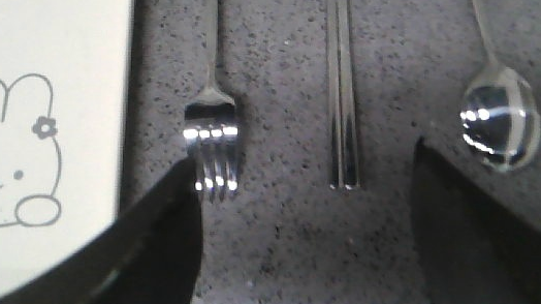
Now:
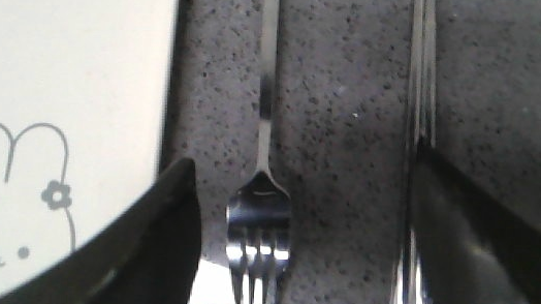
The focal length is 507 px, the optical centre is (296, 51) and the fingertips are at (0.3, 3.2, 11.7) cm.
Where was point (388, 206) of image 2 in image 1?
[319, 108]
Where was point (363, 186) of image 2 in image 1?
[297, 95]
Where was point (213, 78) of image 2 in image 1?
[169, 27]
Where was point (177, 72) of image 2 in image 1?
[139, 26]
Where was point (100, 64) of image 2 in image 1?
[76, 25]
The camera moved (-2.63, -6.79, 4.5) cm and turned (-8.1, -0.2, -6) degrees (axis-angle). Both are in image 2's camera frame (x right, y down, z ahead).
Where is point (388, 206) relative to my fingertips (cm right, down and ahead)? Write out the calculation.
Match in image 1: (319, 108)
Lens distortion: small
Corrected for the turn = (319, 108) rotated by (8.1, 0.2, 6) degrees = (318, 38)
Shift in y = 38 - 206 = -168 px
Pixels from centre = 38 - 51 = -13 px
Depth = (focal length * move down - pixels from centre * move ahead) / shift = (507 * (-6.79) - (-13) * 4.5) / (-168) = (-3442.53 - (-58.5)) / (-168) = -3384.03 / (-168) = 20.1 cm
Right of the camera = (x - centre x) * depth / focal length = (388 - 296) * 20.1 / 507 = 3.6 cm
Down from the camera = (y - centre y) * depth / focal length = (206 - 51) * 20.1 / 507 = 6.1 cm
From the fingertips = (right, down, depth) - fingertips = (3.6, 6.1, 20.1) - (0.3, 3.2, 11.7) = (3.3, 2.9, 8.4) cm
Between the fingers? no
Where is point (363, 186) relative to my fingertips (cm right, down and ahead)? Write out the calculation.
Match in image 1: (297, 95)
Lens distortion: small
Corrected for the turn = (297, 95) rotated by (8.1, 0.2, 6) degrees = (298, 23)
Shift in y = 23 - 186 = -163 px
Pixels from centre = 23 - 51 = -28 px
Depth = (focal length * move down - pixels from centre * move ahead) / shift = (507 * (-6.79) - (-28) * 4.5) / (-163) = (-3442.53 - (-126)) / (-163) = -3316.53 / (-163) = 20.3 cm
Right of the camera = (x - centre x) * depth / focal length = (363 - 296) * 20.3 / 507 = 2.7 cm
Down from the camera = (y - centre y) * depth / focal length = (186 - 51) * 20.3 / 507 = 5.4 cm
From the fingertips = (right, down, depth) - fingertips = (2.7, 5.4, 20.3) - (0.3, 3.2, 11.7) = (2.4, 2.2, 8.6) cm
Between the fingers? no
